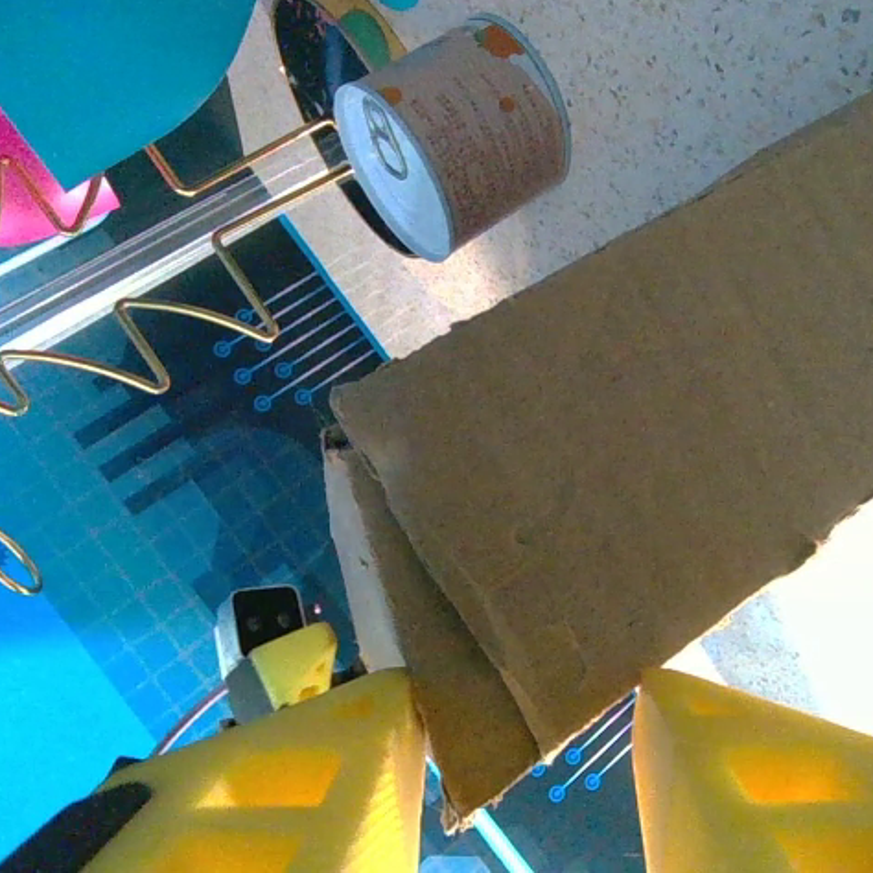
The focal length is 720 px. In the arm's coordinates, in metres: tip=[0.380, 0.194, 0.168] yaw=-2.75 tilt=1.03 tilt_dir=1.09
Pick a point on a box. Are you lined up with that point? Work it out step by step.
Box: pixel (577, 477)
Spot straight below the gripper: (530, 706)
Error right in the picture: about -0.017 m, ignoring height (the point only appears right of the landing spot because of the viewpoint)
Error up in the picture: about 0.014 m
Picture right, in the arm's axes = (cos(yaw), sin(yaw)) = (cos(-2.75), sin(-2.75)) = (-0.924, -0.382)
Picture up, in the arm's axes = (-sin(yaw), cos(yaw)) = (0.382, -0.924)
Move = error right * picture right + error up * picture up = -0.017 * (-0.924, -0.382) + 0.014 * (0.382, -0.924) = (0.021, -0.006) m
Target = tip + move = (0.380, 0.194) + (0.021, -0.006) = (0.401, 0.188) m
Distance to move = sqrt(0.021^2 + (-0.006)^2) = 0.022 m
Lined up (within 0.02 m)? 0.022 >= 0.02, so no
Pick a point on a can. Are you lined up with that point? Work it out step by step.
Can: pixel (453, 135)
Spot straight below the gripper: (530, 706)
Error right in the picture: about -0.178 m
Error up in the picture: about -0.068 m, ignoring height (the point only appears above the landing spot because of the viewpoint)
Picture right, in the arm's axes = (cos(yaw), sin(yaw)) = (cos(-2.75), sin(-2.75)) = (-0.924, -0.382)
Picture up, in the arm's axes = (-sin(yaw), cos(yaw)) = (0.382, -0.924)
Move = error right * picture right + error up * picture up = -0.178 * (-0.924, -0.382) + (-0.068) * (0.382, -0.924) = (0.138, 0.131) m
Target = tip + move = (0.380, 0.194) + (0.138, 0.131) = (0.518, 0.325) m
Distance to move = sqrt(0.138^2 + 0.131^2) = 0.190 m
Lined up (within 0.02 m)? 0.190 >= 0.02, so no
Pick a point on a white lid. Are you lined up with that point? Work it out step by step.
White lid: pixel (393, 172)
Spot straight below the gripper: (530, 706)
Error right in the picture: about -0.203 m
Error up in the picture: about -0.094 m, ignoring height (the point only appears above the landing spot because of the viewpoint)
Picture right, in the arm's axes = (cos(yaw), sin(yaw)) = (cos(-2.75), sin(-2.75)) = (-0.924, -0.382)
Picture up, in the arm's axes = (-sin(yaw), cos(yaw)) = (0.382, -0.924)
Move = error right * picture right + error up * picture up = -0.203 * (-0.924, -0.382) + (-0.094) * (0.382, -0.924) = (0.152, 0.164) m
Target = tip + move = (0.380, 0.194) + (0.152, 0.164) = (0.532, 0.358) m
Distance to move = sqrt(0.152^2 + 0.164^2) = 0.224 m
Lined up (within 0.02 m)? 0.224 >= 0.02, so no
